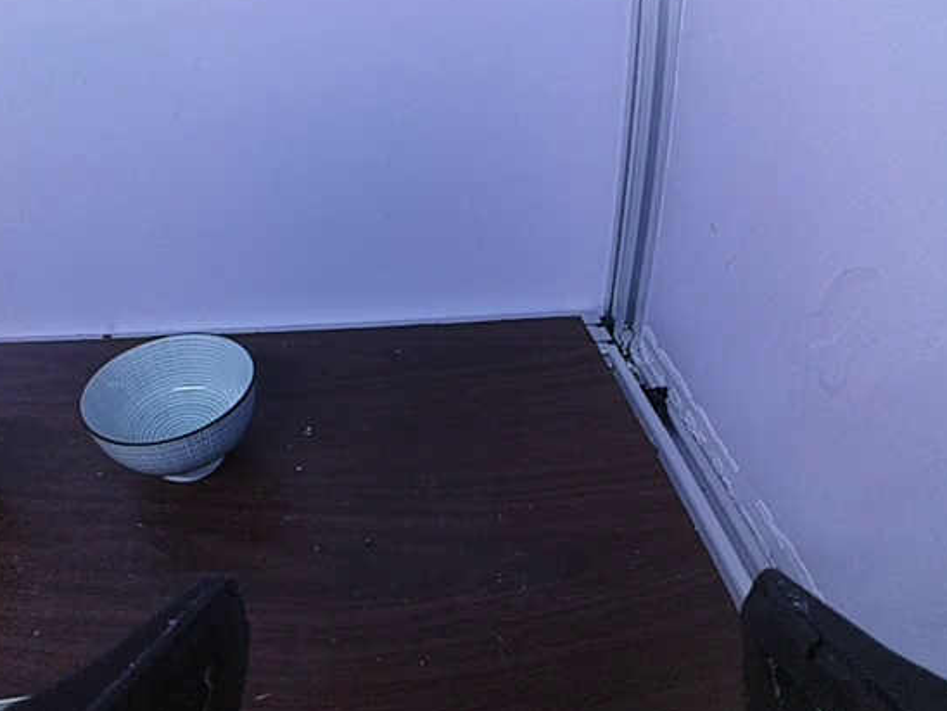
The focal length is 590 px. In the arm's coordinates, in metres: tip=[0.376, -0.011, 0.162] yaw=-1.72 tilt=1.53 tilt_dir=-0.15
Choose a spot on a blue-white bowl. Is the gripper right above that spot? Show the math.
Blue-white bowl: pixel (168, 405)
Where the gripper would land: below the image
Offset right in the image ≈ -0.205 m
Offset up in the image ≈ 0.215 m
Image right, in the arm's axes = (cos(yaw), sin(yaw)) = (cos(-1.72), sin(-1.72)) = (-0.149, -0.989)
Image up, in the arm's axes = (-sin(yaw), cos(yaw)) = (0.989, -0.149)
Move = offset right · image right + offset up · image up = -0.205 · (-0.149, -0.989) + 0.215 · (0.989, -0.149) = (0.243, 0.171) m
Goal = tip + move = (0.376, -0.011) + (0.243, 0.171) = (0.619, 0.160) m
Distance to move = √(0.243² + 0.171²) = 0.297 m
Lined up (within 0.02 m)? 0.297 ≥ 0.02, so no
